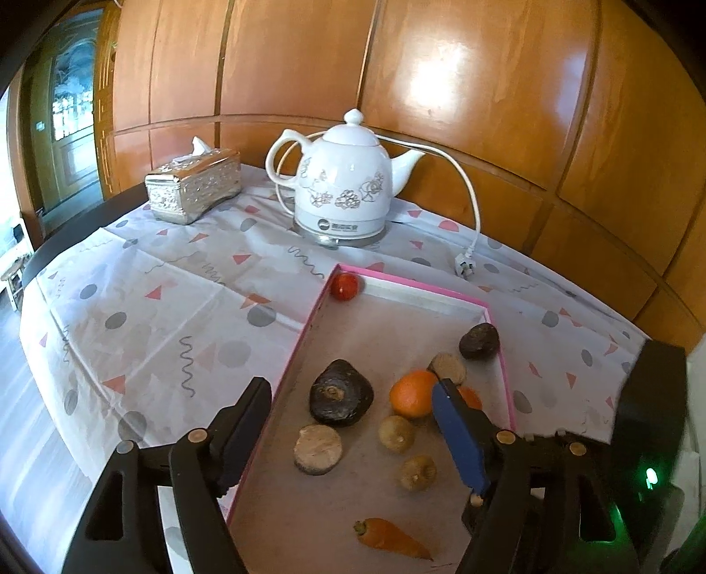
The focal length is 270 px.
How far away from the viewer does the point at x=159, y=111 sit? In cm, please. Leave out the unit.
51.4
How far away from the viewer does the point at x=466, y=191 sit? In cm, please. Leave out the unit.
42.8
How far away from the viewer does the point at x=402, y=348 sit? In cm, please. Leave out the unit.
25.8
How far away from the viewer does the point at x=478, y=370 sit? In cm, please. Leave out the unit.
24.8
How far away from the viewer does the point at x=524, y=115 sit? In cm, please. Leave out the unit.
29.7
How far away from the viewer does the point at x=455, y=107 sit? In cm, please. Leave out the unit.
34.1
